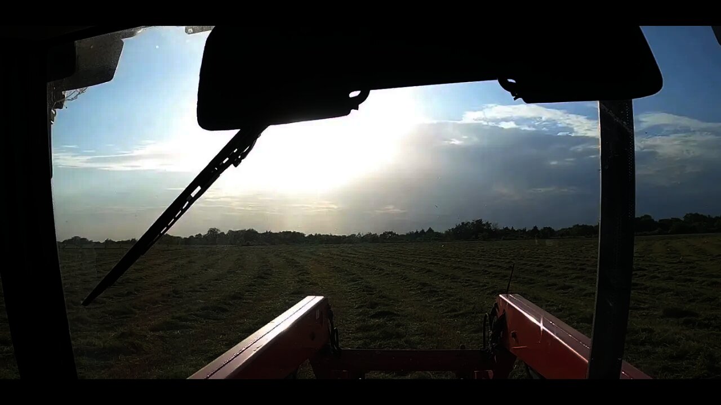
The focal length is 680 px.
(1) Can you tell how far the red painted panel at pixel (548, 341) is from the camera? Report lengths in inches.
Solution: around 79.9 in
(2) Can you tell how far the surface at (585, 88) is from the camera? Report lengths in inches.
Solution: around 40.1 in
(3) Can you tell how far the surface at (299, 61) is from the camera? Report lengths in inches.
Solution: around 39.9 in
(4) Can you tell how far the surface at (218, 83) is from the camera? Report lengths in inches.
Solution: around 40.7 in
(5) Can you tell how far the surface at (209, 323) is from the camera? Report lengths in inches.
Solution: around 84.0 in
